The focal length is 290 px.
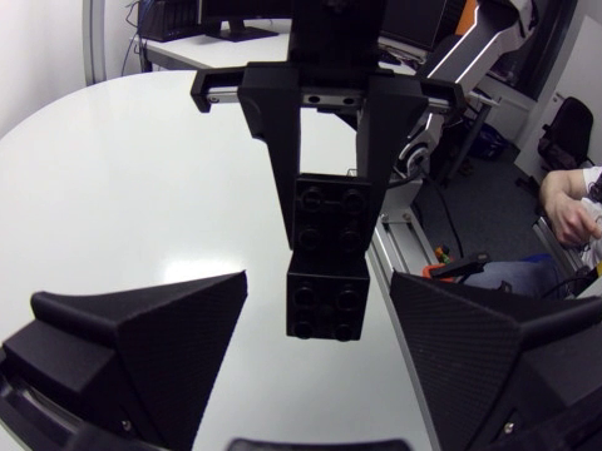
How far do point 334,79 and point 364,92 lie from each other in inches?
0.71

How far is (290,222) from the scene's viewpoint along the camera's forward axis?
12.9 cm

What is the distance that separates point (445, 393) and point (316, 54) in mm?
157

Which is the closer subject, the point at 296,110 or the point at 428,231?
the point at 296,110

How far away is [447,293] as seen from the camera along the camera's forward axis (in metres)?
0.070

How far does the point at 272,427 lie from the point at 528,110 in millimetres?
3971

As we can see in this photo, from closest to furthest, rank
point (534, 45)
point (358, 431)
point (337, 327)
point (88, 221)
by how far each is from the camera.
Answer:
point (337, 327) → point (358, 431) → point (88, 221) → point (534, 45)

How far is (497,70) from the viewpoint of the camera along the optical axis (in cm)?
222.0

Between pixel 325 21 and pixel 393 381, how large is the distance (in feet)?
1.071

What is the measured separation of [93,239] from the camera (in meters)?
0.310

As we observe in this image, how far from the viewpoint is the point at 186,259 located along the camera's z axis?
328 mm

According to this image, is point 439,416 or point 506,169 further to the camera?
point 506,169

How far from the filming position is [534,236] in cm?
169.2

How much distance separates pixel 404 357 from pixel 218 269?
24.0 centimetres

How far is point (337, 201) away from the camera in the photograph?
116mm

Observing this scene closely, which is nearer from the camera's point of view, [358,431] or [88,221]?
[358,431]

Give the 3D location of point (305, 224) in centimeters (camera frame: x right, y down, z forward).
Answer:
(0.2, 0.0, 11.8)

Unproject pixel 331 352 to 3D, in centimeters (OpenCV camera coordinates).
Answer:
(3.1, 13.8, 28.5)

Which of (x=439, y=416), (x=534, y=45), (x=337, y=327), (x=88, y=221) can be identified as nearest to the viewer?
(x=439, y=416)

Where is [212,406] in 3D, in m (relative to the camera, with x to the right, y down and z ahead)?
(-0.086, 0.175, 0.224)

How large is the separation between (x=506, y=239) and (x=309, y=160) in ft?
5.839

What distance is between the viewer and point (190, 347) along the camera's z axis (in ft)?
0.223

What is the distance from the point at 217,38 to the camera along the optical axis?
107.1 cm
